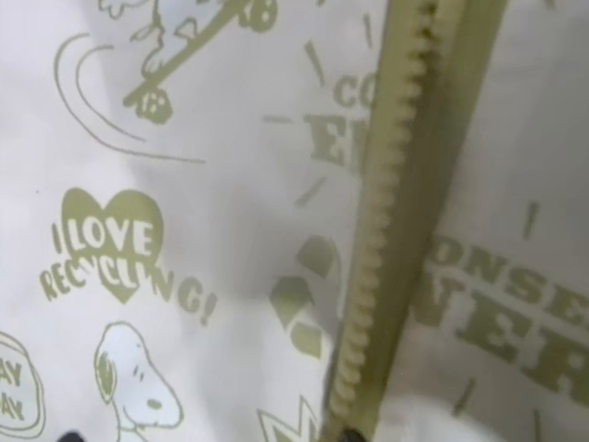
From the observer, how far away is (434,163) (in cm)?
10.2

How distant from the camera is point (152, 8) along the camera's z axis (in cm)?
11.6

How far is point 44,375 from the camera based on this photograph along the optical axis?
16.0cm

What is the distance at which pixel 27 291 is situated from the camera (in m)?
0.152

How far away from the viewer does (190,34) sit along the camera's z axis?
0.376ft

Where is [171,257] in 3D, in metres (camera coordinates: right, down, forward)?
(-0.031, 0.008, 0.130)

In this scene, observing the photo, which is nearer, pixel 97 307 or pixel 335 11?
pixel 335 11

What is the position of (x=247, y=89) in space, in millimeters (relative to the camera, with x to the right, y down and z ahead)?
(-11, -27, 114)

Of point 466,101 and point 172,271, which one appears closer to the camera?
point 466,101

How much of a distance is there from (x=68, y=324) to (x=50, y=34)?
76 millimetres

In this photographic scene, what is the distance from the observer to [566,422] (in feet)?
0.369

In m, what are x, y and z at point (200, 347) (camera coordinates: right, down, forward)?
(-0.024, 0.029, 0.135)

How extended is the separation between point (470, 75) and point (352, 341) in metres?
0.053

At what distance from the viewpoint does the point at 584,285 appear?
104 millimetres

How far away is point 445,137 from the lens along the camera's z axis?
10.1 centimetres

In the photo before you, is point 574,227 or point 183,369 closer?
point 574,227

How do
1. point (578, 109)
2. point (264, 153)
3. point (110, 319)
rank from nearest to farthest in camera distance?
point (578, 109) → point (264, 153) → point (110, 319)

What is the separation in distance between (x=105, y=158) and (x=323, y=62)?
60 millimetres

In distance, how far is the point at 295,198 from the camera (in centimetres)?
11.9

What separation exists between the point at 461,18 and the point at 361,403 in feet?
0.243

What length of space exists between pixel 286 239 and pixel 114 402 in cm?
7.1

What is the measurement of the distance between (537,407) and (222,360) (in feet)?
0.215

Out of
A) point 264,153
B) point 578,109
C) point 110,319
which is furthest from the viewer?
point 110,319
